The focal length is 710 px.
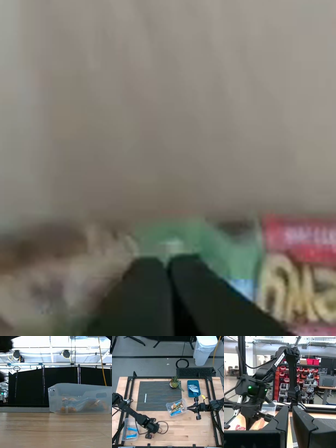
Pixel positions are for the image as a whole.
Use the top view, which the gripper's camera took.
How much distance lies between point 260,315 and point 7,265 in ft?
0.158

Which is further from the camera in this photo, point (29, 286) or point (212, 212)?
point (212, 212)

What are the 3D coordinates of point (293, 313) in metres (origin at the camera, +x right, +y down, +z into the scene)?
(0.022, 0.026, 0.128)

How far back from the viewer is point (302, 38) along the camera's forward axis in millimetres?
138

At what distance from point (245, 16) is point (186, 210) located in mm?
38

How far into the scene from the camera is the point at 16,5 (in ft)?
0.395

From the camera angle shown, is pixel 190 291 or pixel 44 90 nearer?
pixel 190 291

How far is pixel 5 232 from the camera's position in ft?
0.401

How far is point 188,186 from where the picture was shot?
5.25 inches

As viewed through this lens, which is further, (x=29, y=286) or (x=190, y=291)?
(x=29, y=286)

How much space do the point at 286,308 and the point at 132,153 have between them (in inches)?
1.53

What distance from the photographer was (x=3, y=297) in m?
0.114

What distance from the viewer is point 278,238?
130 mm

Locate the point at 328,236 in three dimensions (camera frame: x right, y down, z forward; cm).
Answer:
(2.9, 1.2, 13.3)

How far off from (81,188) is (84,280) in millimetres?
18

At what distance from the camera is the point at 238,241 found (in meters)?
0.128

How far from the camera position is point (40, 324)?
0.115 meters

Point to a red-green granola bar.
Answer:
(42,328)
